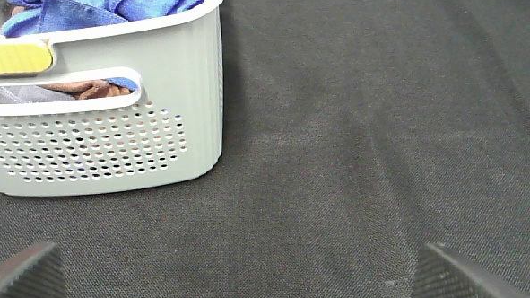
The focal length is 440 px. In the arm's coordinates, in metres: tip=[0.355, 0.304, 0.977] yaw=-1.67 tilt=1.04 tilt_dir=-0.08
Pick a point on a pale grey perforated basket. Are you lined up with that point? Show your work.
Pale grey perforated basket: pixel (179, 98)
Spot straight below the gripper: below the picture
Offset right in the picture ≈ -0.050 m
Offset up in the picture ≈ 0.207 m
Picture right, in the arm's axes = (cos(yaw), sin(yaw)) = (cos(-1.67), sin(-1.67)) = (-0.099, -0.995)
Picture up, in the arm's axes = (-sin(yaw), cos(yaw)) = (0.995, -0.099)
Move = offset right * picture right + offset up * picture up = -0.050 * (-0.099, -0.995) + 0.207 * (0.995, -0.099) = (0.211, 0.029) m
New position = tip + move = (0.355, 0.304) + (0.211, 0.029) = (0.566, 0.333) m
Distance to move = sqrt(0.211^2 + 0.029^2) = 0.213 m
Lined up (within 0.02 m)? 0.213 >= 0.02, so no
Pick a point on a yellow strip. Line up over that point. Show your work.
Yellow strip: pixel (1, 56)
Spot straight below the gripper: below the picture
Offset right in the picture ≈ -0.152 m
Offset up in the picture ≈ 0.178 m
Picture right, in the arm's axes = (cos(yaw), sin(yaw)) = (cos(-1.67), sin(-1.67)) = (-0.099, -0.995)
Picture up, in the arm's axes = (-sin(yaw), cos(yaw)) = (0.995, -0.099)
Move = offset right * picture right + offset up * picture up = -0.152 * (-0.099, -0.995) + 0.178 * (0.995, -0.099) = (0.192, 0.134) m
New position = tip + move = (0.355, 0.304) + (0.192, 0.134) = (0.547, 0.438) m
Distance to move = sqrt(0.192^2 + 0.134^2) = 0.234 m
Lined up before the move (within 0.02 m)? 0.234 >= 0.02, so no
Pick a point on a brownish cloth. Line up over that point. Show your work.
Brownish cloth: pixel (91, 88)
Spot straight below the gripper: below the picture
Offset right in the picture ≈ -0.157 m
Offset up in the picture ≈ 0.294 m
Picture right, in the arm's axes = (cos(yaw), sin(yaw)) = (cos(-1.67), sin(-1.67)) = (-0.099, -0.995)
Picture up, in the arm's axes = (-sin(yaw), cos(yaw)) = (0.995, -0.099)
Move = offset right * picture right + offset up * picture up = -0.157 * (-0.099, -0.995) + 0.294 * (0.995, -0.099) = (0.308, 0.127) m
New position = tip + move = (0.355, 0.304) + (0.308, 0.127) = (0.663, 0.431) m
Distance to move = sqrt(0.308^2 + 0.127^2) = 0.333 m
Lined up before the move (within 0.02 m)? 0.333 >= 0.02, so no
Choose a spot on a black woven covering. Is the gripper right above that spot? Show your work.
Black woven covering: pixel (334, 142)
Spot straight below the gripper: below the picture
Offset right in the picture ≈ 0.098 m
Offset up in the picture ≈ 0.262 m
Picture right, in the arm's axes = (cos(yaw), sin(yaw)) = (cos(-1.67), sin(-1.67)) = (-0.099, -0.995)
Picture up, in the arm's axes = (-sin(yaw), cos(yaw)) = (0.995, -0.099)
Move = offset right * picture right + offset up * picture up = 0.098 * (-0.099, -0.995) + 0.262 * (0.995, -0.099) = (0.251, -0.123) m
New position = tip + move = (0.355, 0.304) + (0.251, -0.123) = (0.606, 0.181) m
Distance to move = sqrt(0.251^2 + (-0.123)^2) = 0.280 m
Lined up (within 0.02 m)? 0.280 >= 0.02, so no
